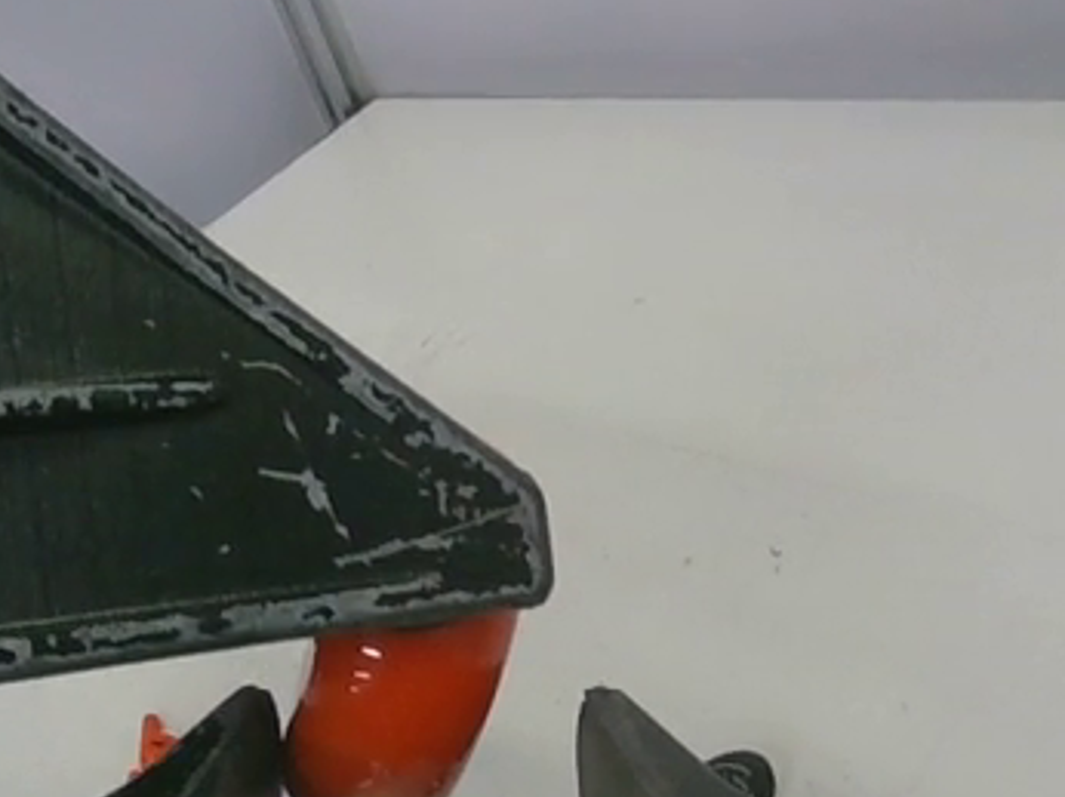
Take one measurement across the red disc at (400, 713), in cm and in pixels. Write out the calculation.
Actual size ≈ 1.8 cm
Opposite edges: (309, 683), (476, 739)
Apparent size = sqrt((476 - 309)^2 + (739 - 683)^2) = 176 px
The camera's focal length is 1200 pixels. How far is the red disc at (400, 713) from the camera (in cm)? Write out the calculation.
Depth = focal length * actual size / apparent size = 1200 * 1.8 / 176 = 12.3 cm
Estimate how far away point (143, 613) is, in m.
0.107
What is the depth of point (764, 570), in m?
0.377
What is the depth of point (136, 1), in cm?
75.6
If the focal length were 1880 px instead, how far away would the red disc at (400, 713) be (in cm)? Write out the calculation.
Depth = focal length * actual size / apparent size = 1880 * 1.8 / 176 = 19.2 cm
